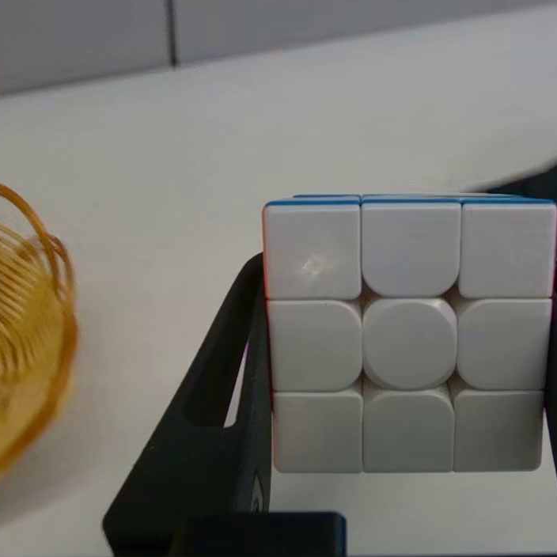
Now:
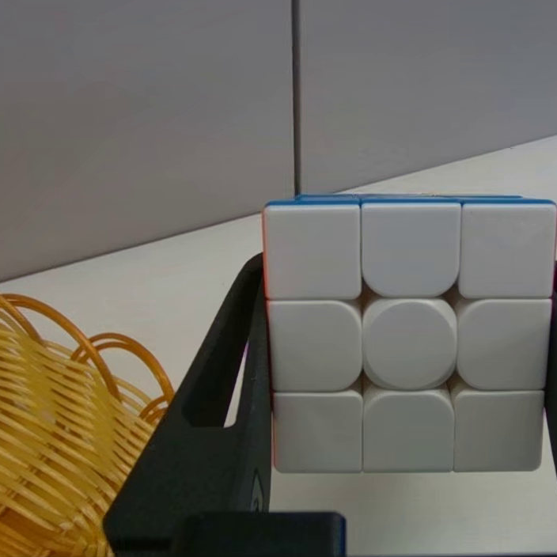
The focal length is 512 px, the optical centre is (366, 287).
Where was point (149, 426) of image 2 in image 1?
[26, 263]
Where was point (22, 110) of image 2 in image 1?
out of view
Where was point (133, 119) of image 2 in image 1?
out of view
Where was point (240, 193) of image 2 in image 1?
[113, 53]
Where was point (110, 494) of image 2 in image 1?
out of view
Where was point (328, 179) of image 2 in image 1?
[205, 48]
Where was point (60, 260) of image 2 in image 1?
out of view
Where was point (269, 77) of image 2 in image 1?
out of view
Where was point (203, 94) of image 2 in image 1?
out of view
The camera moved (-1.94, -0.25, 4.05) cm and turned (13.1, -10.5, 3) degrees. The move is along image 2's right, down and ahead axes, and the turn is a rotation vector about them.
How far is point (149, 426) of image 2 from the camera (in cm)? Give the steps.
In image 1: (26, 263)
Lens distortion: small
Corrected for the turn = (26, 263) rotated by (-13.1, 10.5, -3) degrees = (145, 392)
Shift in y = 392 - 426 = -34 px
Pixels from centre = 392 - 287 = 105 px
Depth = (focal length * move down - pixels from centre * move ahead) / shift = (512 * (-0.25) - 105 * 4.05) / (-34) = (-128 - 425.25) / (-34) = -553.25 / (-34) = 16.3 cm
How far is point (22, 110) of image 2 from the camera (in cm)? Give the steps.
In image 1: out of view, so can't triangulate
Depth by eye ~ 18.7 cm
